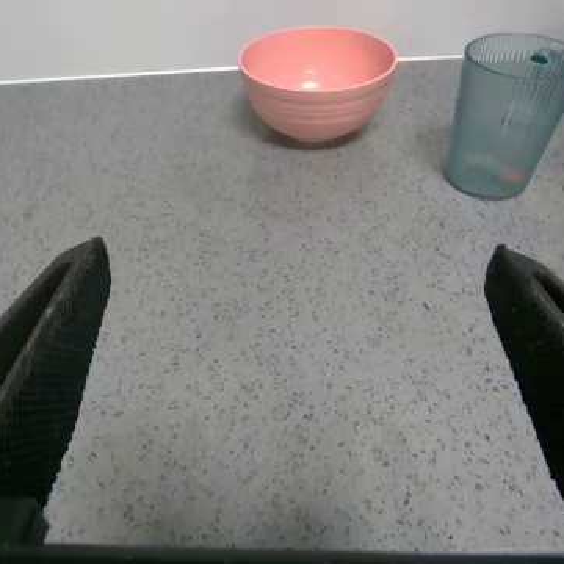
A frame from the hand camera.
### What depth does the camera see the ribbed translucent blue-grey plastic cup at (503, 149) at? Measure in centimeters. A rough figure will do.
About 39cm.

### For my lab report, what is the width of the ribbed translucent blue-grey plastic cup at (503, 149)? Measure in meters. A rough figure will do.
About 0.07m.

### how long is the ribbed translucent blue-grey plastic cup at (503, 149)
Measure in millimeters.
About 132mm.

